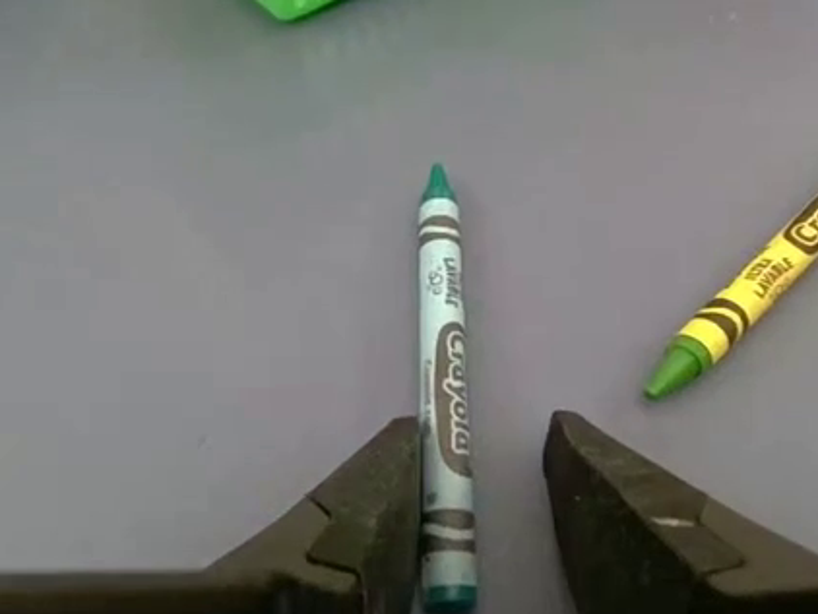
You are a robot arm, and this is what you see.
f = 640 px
Query: What offset, measured in the gripper's frame, separates the fingertips from the teal crayon at pixel (442, 368)? (in millimeters) Tell me briefly.
Result: Should be 8 millimeters left, 13 millimeters up and 7 millimeters forward.
